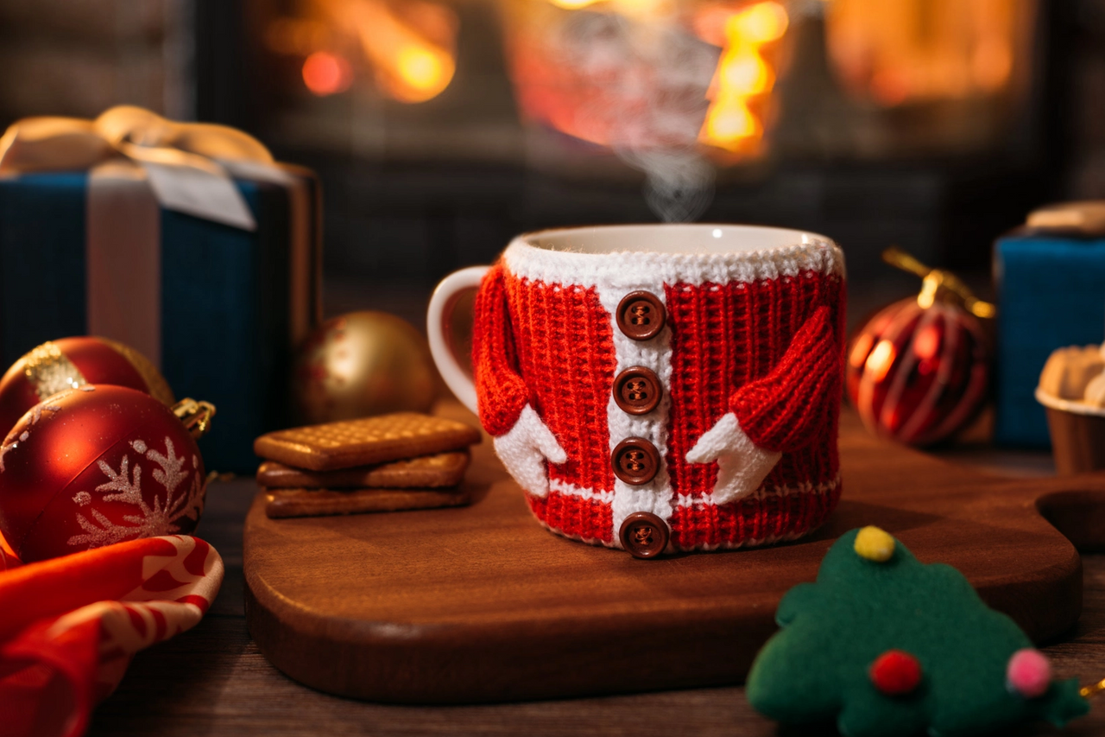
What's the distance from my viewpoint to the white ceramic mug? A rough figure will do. 465mm
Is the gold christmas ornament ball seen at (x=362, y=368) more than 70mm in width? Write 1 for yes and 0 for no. 0
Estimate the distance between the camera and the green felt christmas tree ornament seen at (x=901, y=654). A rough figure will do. 411mm
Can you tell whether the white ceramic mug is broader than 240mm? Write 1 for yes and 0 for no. 0
